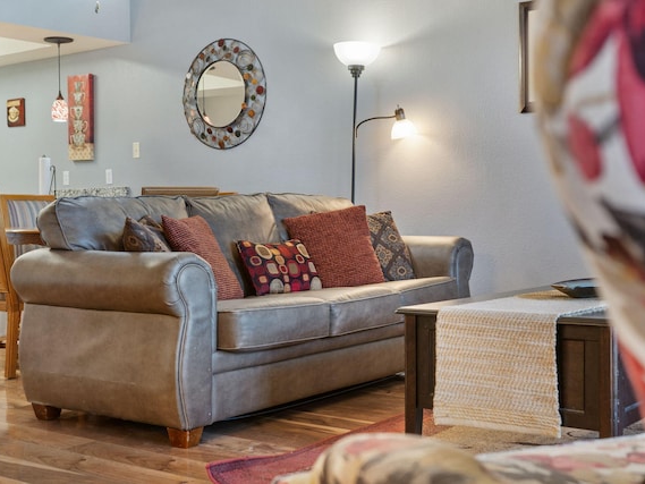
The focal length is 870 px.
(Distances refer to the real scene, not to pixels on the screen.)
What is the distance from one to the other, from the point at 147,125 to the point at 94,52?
84 centimetres

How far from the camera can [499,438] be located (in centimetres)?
304

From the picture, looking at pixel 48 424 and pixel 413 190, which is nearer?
pixel 48 424

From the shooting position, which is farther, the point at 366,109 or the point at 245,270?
the point at 366,109

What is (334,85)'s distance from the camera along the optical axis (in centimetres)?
545

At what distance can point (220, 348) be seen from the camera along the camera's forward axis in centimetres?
307

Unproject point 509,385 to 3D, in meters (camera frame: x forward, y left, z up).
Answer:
(2.51, -0.54, -0.42)

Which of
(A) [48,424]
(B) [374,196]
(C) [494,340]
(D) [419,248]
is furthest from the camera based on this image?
(B) [374,196]

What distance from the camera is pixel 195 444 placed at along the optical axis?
301 centimetres

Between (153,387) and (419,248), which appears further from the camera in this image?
(419,248)

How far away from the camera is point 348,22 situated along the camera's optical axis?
5.41 m

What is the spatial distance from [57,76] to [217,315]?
469cm

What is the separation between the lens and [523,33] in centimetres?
472

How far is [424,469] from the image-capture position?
341 mm

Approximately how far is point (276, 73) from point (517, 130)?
5.69 feet

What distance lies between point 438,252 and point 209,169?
2229mm

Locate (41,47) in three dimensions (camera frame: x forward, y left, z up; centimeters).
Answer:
(676, 219, 152)

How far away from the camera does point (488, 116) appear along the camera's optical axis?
489 cm

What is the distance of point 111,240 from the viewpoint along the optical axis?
3406 millimetres

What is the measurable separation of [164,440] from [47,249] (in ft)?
3.01

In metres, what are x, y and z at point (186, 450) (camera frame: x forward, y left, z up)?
(2.95, 0.46, -0.71)

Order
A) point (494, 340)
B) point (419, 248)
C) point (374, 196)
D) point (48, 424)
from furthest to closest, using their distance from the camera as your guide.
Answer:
point (374, 196), point (419, 248), point (48, 424), point (494, 340)

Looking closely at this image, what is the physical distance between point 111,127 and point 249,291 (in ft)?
10.6
